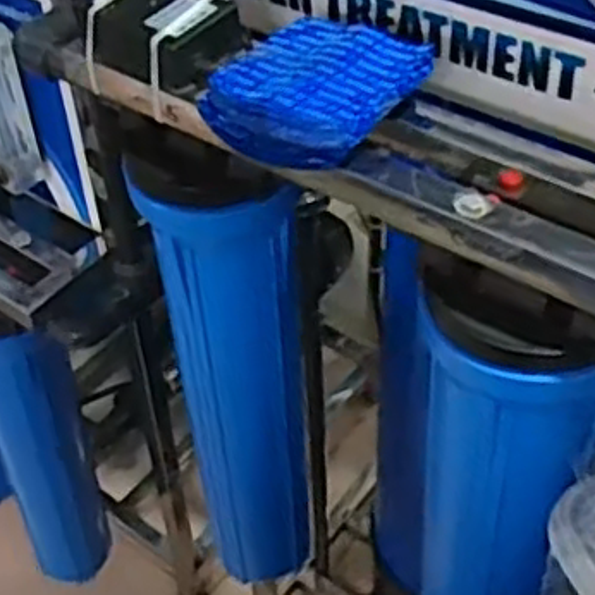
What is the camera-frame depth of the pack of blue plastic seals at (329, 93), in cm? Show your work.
Edges: (207, 79), (426, 79)
Physical size across the line of sight ~ 13.0 cm
Size in the image = 426 - 207 = 219 px
Focal length ~ 1020 px
Depth = focal length * physical size / size in the image = 1020 * 13.0 / 219 = 60.5 cm
